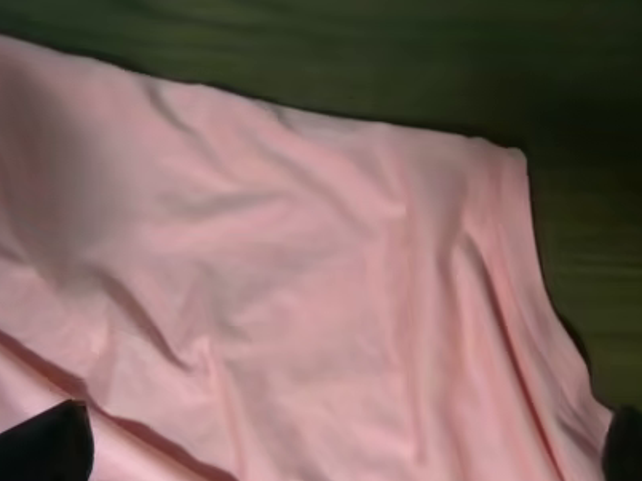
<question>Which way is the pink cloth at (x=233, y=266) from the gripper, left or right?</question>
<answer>left</answer>
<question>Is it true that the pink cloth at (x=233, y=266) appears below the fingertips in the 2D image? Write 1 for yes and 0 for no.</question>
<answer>0</answer>
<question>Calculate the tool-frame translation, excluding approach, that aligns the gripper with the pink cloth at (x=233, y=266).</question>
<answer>6.5 cm left, then 5.4 cm down</answer>
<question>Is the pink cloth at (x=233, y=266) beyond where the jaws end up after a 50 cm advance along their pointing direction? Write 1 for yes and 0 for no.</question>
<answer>0</answer>
